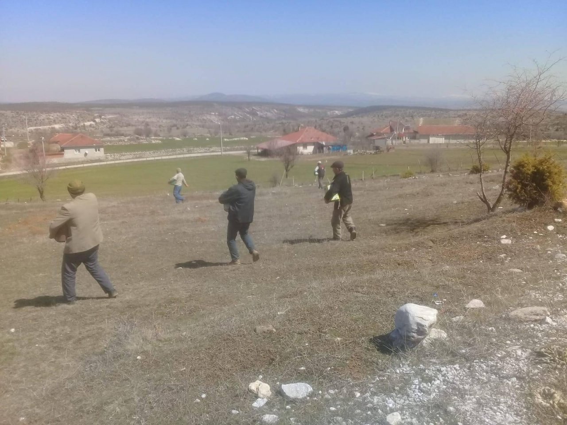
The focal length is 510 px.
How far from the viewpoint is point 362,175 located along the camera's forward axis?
35.0m

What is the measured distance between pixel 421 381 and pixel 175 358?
2.13 metres

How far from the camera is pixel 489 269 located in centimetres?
631

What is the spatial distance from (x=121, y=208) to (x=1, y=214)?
16.2ft

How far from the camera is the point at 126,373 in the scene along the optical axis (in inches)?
171

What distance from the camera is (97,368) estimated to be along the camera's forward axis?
460cm

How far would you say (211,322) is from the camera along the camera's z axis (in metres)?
5.60

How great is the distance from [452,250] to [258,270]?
10.4 feet

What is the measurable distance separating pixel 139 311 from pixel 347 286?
2.71 meters

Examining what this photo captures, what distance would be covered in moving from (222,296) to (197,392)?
3.28m

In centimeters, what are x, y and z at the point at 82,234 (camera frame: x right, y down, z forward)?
(-272, 30, 687)

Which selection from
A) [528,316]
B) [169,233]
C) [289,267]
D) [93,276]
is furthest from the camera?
[169,233]

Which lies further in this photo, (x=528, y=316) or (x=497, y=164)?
(x=497, y=164)

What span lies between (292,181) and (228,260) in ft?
85.2

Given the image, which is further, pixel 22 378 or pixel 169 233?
pixel 169 233

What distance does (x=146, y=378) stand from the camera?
4188 mm

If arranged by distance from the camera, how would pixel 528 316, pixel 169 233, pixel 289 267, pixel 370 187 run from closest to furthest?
pixel 528 316
pixel 289 267
pixel 169 233
pixel 370 187

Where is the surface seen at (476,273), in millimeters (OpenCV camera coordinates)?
(2347, 739, 6176)

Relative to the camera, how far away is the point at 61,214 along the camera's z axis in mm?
6816

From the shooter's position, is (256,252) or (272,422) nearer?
(272,422)

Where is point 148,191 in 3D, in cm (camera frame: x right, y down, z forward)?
(-938, -149, 3525)

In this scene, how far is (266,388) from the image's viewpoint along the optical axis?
3.72 metres

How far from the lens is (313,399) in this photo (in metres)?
3.56
